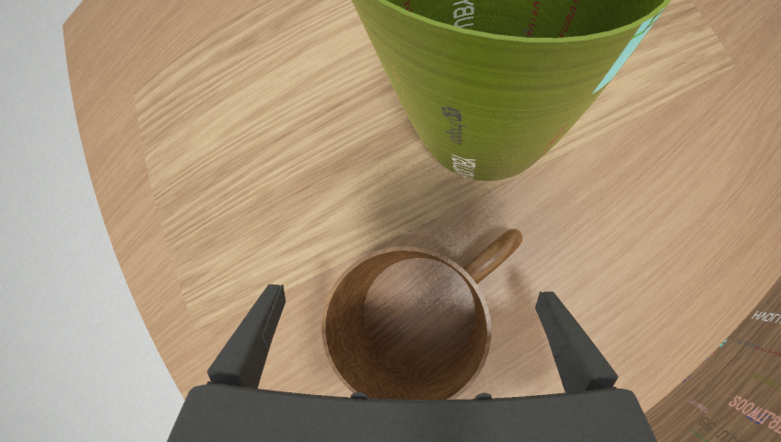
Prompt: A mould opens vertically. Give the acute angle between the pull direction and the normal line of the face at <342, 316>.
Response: 88°

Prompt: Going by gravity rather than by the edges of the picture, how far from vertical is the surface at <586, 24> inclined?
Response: 1°

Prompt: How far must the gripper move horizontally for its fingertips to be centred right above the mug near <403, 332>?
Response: 2.0 cm

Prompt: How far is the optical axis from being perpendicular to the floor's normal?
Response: 78°

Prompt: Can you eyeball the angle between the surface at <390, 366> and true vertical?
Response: 7°

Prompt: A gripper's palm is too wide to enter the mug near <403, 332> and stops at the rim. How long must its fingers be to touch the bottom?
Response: 6.2 cm

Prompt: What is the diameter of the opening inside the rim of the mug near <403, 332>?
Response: 7.8 cm

